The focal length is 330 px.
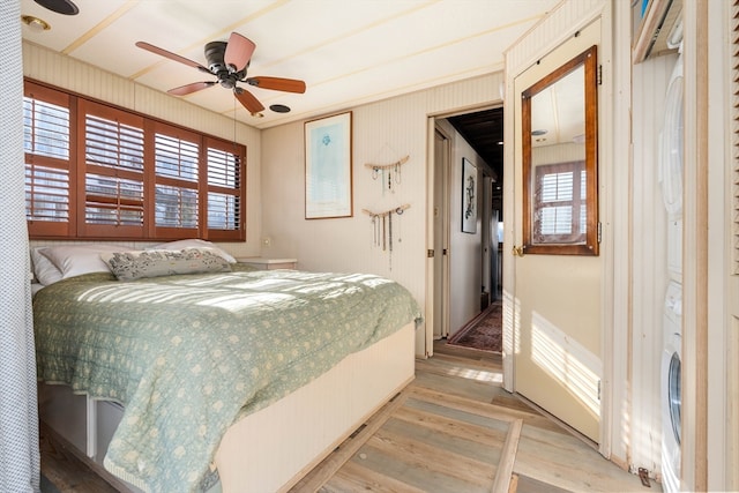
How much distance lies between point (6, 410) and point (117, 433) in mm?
590

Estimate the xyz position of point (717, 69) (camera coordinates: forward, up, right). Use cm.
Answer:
(73, 39, 77)

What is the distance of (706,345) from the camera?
2.52ft

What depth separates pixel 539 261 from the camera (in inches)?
85.4

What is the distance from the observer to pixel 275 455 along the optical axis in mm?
1352

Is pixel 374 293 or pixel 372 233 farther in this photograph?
pixel 372 233

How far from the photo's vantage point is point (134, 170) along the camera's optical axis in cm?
304

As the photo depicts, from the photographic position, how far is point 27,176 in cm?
240

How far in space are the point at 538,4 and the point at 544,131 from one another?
0.76 metres

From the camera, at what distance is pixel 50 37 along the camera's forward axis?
2377 mm

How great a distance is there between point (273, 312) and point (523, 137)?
202cm

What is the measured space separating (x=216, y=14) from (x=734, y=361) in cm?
283

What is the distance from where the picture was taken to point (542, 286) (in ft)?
7.01

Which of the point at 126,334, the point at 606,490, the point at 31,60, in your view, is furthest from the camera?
the point at 31,60

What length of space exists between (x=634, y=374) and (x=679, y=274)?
0.61 metres

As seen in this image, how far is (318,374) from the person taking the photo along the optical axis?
1494 mm

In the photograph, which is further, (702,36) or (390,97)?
(390,97)

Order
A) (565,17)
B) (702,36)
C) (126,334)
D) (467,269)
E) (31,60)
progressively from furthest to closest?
(467,269), (31,60), (565,17), (126,334), (702,36)

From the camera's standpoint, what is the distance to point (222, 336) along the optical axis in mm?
1133

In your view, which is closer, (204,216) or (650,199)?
(650,199)

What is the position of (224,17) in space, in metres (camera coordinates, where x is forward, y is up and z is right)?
(2.13, 1.48, -0.94)

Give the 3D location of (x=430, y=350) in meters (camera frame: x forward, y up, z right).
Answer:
(3.26, -1.03, 0.60)

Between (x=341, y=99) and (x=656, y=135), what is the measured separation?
2.70 meters
